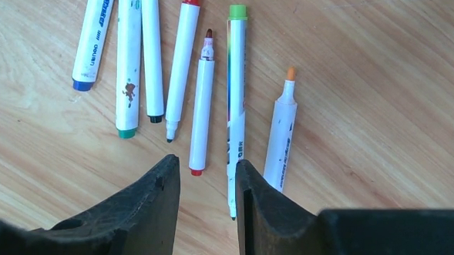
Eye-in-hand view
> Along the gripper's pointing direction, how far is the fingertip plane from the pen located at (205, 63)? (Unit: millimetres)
63 mm
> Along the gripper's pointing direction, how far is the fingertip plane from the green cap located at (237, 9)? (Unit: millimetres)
77 mm
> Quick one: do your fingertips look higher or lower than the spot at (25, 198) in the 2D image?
higher
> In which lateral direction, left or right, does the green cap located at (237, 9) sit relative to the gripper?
right
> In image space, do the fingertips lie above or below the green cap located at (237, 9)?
below
